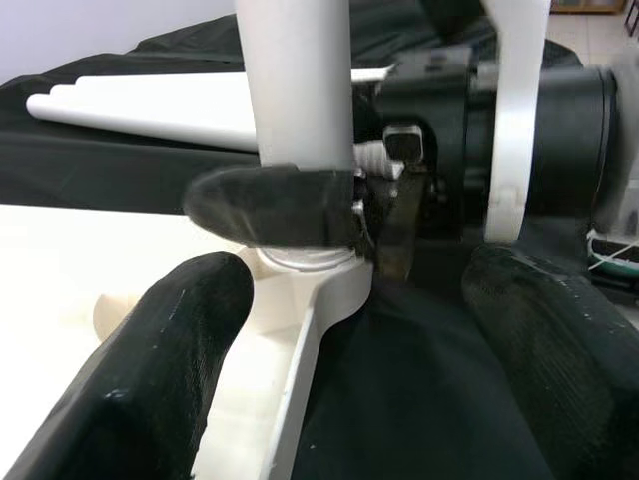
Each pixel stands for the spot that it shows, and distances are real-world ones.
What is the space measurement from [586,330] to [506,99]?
0.206ft

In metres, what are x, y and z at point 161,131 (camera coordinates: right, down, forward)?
(-0.137, -0.090, 0.337)

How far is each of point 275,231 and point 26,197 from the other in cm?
28.4

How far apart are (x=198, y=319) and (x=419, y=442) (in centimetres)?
12.3

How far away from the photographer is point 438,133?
114 millimetres

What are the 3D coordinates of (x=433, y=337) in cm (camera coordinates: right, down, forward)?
(5.1, 4.6, 19.1)

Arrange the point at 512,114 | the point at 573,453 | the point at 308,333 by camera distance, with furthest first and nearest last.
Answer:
the point at 308,333, the point at 512,114, the point at 573,453

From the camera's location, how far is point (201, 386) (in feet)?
0.229

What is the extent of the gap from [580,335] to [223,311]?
0.063 metres

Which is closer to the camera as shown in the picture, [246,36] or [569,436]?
[569,436]

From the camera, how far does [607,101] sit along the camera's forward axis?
0.337ft

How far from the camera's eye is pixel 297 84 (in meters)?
0.130

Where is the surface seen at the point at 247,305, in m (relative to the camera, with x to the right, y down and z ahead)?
(-0.019, 0.016, 0.100)

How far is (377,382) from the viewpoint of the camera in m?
0.177

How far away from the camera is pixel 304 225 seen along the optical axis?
0.388ft

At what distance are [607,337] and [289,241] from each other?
8.5cm

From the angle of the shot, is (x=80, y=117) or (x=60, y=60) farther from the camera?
(x=60, y=60)

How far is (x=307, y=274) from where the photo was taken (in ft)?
0.550

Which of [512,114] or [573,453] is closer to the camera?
[573,453]

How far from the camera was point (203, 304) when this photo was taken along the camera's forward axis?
0.240ft

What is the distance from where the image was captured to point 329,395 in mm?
174

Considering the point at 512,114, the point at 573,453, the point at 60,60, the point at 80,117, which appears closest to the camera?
the point at 573,453

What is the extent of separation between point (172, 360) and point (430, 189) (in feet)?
0.294
